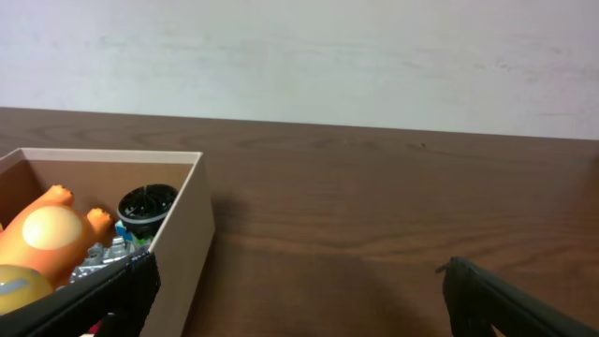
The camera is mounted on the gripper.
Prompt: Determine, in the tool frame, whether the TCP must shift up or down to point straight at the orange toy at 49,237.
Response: Down

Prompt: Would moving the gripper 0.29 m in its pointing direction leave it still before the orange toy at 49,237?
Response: No

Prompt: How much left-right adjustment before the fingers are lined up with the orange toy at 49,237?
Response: Left by 0.200 m

